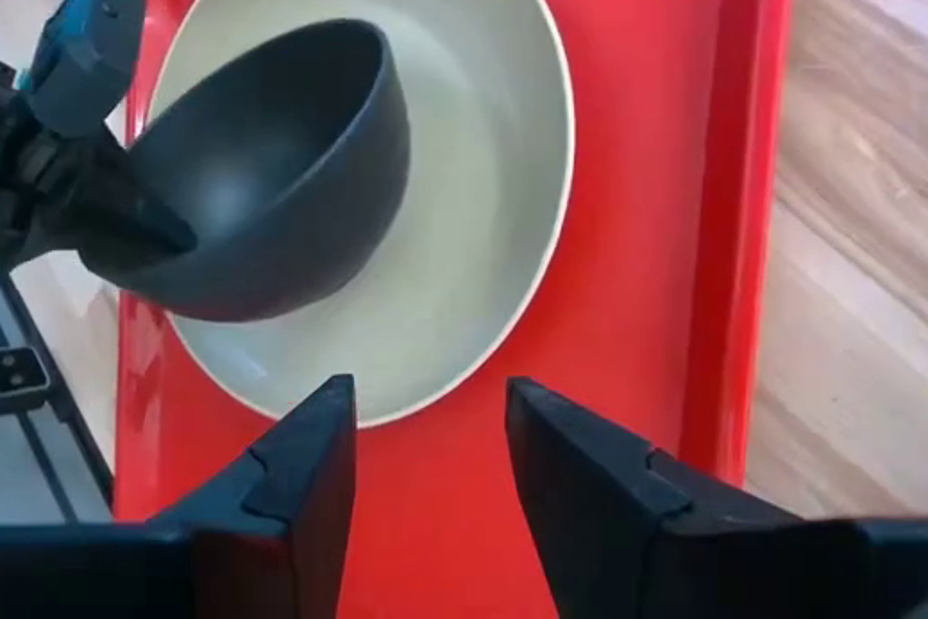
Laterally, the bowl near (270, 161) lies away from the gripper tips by 6.8 cm to the left.
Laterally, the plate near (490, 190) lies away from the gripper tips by 3.7 cm to the right.
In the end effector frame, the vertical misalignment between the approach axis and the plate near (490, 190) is 0.8 cm up.
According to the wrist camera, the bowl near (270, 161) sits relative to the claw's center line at 1.7 cm up.
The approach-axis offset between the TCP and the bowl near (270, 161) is 20.3 cm.
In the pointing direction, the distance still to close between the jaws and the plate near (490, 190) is 16.9 cm.
